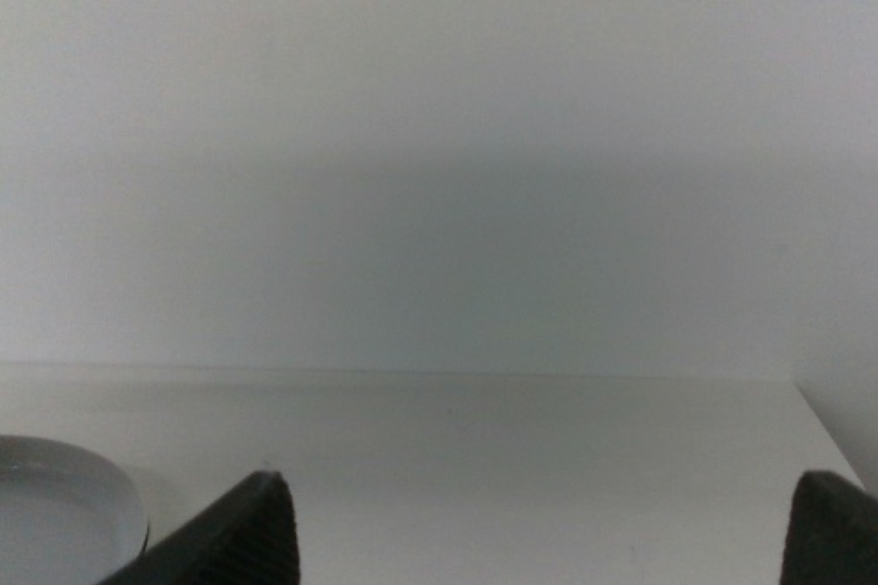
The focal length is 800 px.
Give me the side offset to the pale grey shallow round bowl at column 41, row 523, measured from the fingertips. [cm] left 26.0 centimeters
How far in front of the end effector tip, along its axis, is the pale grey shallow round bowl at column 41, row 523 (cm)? 27.5 centimeters
